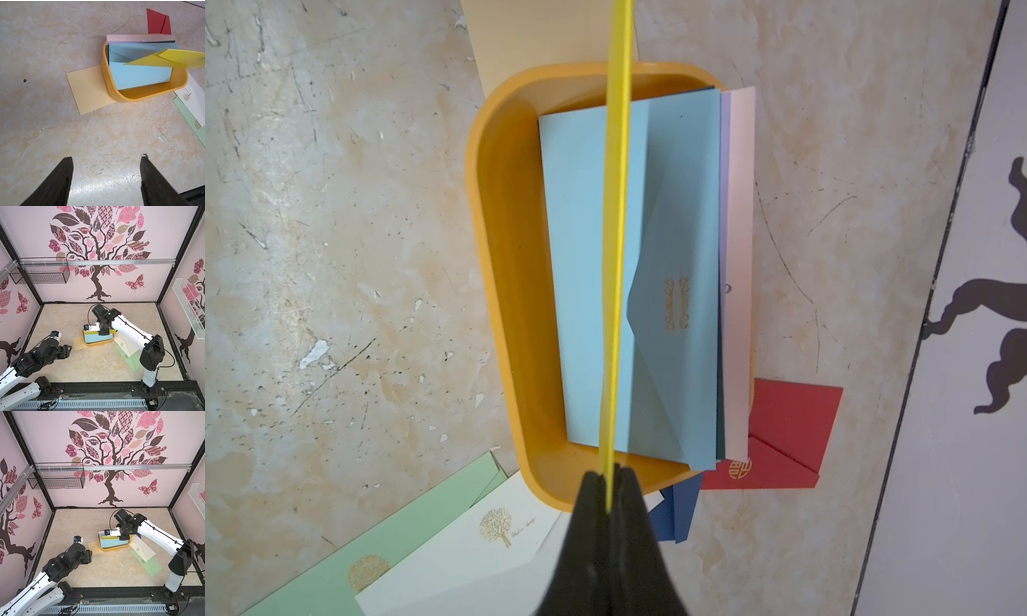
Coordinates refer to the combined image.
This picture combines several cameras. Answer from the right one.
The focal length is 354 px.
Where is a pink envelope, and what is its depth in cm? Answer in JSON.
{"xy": [739, 203], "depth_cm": 20.7}
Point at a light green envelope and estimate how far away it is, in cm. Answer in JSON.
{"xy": [386, 531], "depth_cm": 26.0}
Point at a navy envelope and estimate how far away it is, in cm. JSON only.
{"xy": [680, 509], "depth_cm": 33.3}
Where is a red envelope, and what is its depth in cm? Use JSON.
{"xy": [791, 422], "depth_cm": 36.6}
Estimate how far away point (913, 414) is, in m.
0.444
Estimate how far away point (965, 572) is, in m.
0.402
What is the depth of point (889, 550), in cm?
46.8
